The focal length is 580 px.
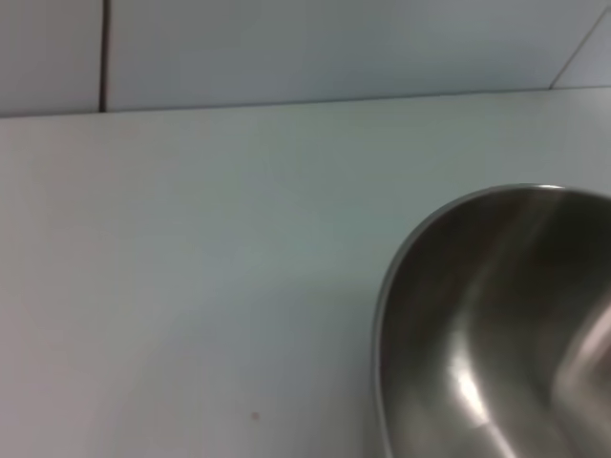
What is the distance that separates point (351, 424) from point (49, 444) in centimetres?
12.6

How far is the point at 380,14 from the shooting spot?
1.255ft

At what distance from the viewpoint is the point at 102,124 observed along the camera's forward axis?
34.5cm

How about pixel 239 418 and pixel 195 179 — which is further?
pixel 195 179

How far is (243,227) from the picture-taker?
323 millimetres

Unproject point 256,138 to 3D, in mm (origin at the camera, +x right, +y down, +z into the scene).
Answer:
(-28, -60, 377)

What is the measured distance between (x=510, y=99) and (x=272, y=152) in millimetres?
247

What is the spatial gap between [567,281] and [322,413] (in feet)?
0.445

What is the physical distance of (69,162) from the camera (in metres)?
0.319

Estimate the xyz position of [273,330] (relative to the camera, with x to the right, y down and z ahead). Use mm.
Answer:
(-13, 49, 284)

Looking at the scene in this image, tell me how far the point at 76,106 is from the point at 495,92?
13.60 inches

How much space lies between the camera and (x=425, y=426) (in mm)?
264

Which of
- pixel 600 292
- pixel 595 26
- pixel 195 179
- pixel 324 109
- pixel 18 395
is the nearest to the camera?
pixel 18 395

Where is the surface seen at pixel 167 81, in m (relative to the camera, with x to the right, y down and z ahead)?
(-0.080, -0.091, 0.354)

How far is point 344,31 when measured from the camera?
1.249 feet

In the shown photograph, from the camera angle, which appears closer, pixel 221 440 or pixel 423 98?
pixel 221 440

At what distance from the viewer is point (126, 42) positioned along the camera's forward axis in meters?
0.322

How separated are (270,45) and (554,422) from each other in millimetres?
265

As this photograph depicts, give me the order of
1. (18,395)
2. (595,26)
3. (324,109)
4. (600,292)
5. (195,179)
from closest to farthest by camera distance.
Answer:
(18,395), (600,292), (195,179), (324,109), (595,26)

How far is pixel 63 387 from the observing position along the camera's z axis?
0.239m

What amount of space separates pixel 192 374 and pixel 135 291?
5.0 cm

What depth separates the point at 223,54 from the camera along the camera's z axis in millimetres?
355
